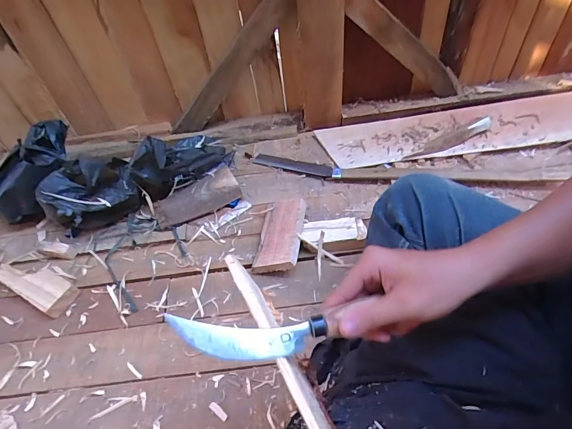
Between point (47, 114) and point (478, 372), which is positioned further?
point (47, 114)

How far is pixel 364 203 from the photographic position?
2.383ft

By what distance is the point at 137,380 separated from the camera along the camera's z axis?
55.9cm

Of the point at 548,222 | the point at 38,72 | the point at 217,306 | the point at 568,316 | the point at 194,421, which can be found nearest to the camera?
the point at 548,222

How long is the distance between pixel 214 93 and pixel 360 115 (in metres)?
0.339

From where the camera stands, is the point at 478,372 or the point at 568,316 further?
the point at 568,316

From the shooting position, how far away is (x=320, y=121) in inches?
35.43

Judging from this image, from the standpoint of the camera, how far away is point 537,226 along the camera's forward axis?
1.057 ft

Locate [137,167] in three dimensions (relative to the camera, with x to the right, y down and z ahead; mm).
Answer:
(-293, -93, 730)

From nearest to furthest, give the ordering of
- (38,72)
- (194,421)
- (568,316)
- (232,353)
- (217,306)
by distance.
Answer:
1. (232,353)
2. (568,316)
3. (194,421)
4. (217,306)
5. (38,72)

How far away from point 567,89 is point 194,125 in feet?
2.795

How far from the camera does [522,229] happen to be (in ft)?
1.059

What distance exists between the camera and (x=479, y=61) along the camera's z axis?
32.80 inches

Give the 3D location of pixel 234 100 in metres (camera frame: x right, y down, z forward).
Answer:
(-0.120, -0.265, 0.857)

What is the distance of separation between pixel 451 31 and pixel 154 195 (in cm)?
70.7

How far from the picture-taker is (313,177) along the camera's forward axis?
782 mm

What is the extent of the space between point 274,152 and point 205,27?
30.0 centimetres

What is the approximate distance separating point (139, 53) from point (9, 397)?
2.187 feet

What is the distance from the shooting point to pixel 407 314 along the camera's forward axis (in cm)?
28.8

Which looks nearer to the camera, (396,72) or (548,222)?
(548,222)

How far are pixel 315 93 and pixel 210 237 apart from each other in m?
0.394

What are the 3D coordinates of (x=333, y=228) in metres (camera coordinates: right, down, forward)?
(0.085, 0.025, 0.661)

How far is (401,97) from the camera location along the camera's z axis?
89.1 cm
